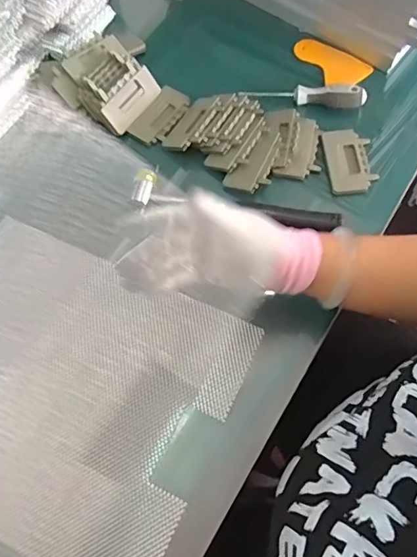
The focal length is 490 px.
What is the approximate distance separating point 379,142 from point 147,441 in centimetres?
55.1

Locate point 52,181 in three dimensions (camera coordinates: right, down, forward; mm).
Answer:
(-98, -62, 314)

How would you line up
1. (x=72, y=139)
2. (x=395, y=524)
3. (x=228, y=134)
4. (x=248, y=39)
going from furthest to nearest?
(x=248, y=39), (x=228, y=134), (x=72, y=139), (x=395, y=524)

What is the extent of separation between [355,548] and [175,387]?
9.50 inches

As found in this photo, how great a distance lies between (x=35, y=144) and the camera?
1.013 feet

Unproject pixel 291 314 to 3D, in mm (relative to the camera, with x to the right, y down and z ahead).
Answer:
(99, 41, 586)

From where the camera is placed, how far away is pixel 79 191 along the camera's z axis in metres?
0.317

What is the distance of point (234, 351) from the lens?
1.654ft

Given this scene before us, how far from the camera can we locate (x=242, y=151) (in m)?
0.567

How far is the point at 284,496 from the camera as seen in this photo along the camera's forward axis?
374 millimetres

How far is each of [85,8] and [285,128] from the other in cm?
32.0

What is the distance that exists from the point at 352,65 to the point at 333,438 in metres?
0.496

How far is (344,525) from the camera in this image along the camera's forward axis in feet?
0.969

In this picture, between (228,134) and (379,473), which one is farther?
(228,134)

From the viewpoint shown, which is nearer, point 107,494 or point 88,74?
point 107,494

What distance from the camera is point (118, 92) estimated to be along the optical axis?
59.7 centimetres

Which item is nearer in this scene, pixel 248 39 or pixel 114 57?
pixel 114 57

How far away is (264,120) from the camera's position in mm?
585

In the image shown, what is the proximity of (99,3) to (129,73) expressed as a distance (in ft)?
0.477

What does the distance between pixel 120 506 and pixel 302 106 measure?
49.3 centimetres

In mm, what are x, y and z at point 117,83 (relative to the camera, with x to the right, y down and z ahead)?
(-110, -238, 595)

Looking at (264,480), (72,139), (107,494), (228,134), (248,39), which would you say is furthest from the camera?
(264,480)

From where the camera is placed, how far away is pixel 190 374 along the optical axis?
19.41 inches
